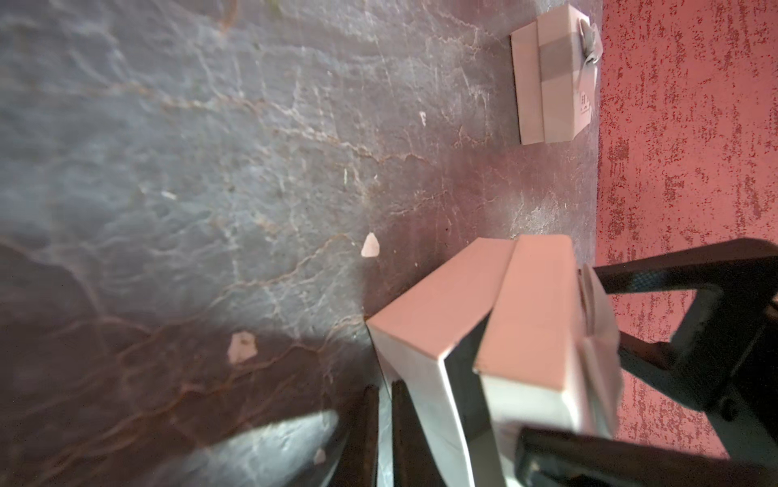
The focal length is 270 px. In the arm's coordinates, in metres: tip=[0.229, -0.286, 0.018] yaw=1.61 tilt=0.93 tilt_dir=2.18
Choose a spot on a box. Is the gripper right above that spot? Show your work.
Box: pixel (428, 328)
Going straight down, the gripper lands at: (386, 396)
Offset right in the image ≈ 0.002 m
Offset up in the image ≈ 0.025 m
Image right, in the arm's axes = (cos(yaw), sin(yaw)) = (cos(1.61), sin(1.61)) = (-0.039, 0.999)
Image up, in the arm's axes = (-sin(yaw), cos(yaw)) = (-0.999, -0.039)
Move = offset right × image right + offset up × image up = 0.002 × (-0.039, 0.999) + 0.025 × (-0.999, -0.039) = (-0.025, 0.001) m
Goal = tip + move = (0.229, -0.286) + (-0.025, 0.001) = (0.204, -0.285) m
Distance to move = √((-0.025)² + 0.001²) = 0.025 m
Lined up (within 0.02 m)? 0.025 ≥ 0.02, so no
